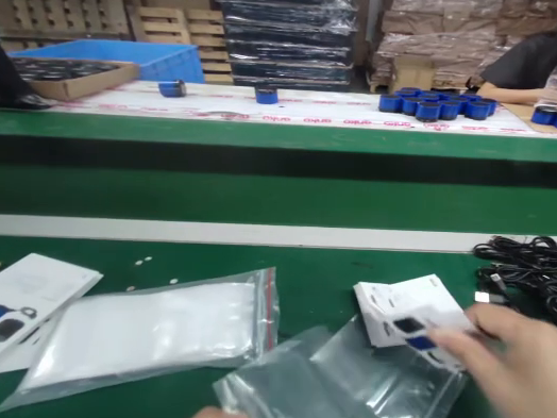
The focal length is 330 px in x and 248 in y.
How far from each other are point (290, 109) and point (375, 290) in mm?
670

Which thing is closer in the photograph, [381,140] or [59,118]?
[381,140]

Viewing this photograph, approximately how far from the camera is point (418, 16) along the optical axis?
2.518m

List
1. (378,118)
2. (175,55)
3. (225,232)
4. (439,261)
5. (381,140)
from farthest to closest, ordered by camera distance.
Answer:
(175,55)
(378,118)
(381,140)
(225,232)
(439,261)

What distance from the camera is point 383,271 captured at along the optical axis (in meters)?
0.393

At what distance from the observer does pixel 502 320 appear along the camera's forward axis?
0.196m

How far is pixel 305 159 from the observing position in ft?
2.111

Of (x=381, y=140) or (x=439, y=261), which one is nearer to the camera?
(x=439, y=261)

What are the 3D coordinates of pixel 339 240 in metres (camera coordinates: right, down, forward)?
(0.074, 0.050, 0.408)

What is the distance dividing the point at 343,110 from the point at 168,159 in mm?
437

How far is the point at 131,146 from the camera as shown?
0.715m

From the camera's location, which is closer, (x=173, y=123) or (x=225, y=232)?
(x=225, y=232)

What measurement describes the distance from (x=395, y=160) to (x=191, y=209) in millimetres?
411

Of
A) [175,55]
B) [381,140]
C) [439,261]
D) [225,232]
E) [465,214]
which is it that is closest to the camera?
[439,261]

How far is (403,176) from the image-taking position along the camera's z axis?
2.022 feet

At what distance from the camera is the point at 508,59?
832 mm

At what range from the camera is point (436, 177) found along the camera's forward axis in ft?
1.975

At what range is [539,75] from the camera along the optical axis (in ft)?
2.771

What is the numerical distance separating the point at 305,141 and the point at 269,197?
165 millimetres

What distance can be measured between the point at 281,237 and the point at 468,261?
22.8 cm

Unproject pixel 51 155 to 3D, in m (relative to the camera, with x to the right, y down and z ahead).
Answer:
(-0.414, -0.141, 0.748)

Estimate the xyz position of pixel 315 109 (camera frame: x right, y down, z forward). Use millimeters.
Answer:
(92, -344, 840)

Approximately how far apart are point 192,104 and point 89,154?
29.7 centimetres
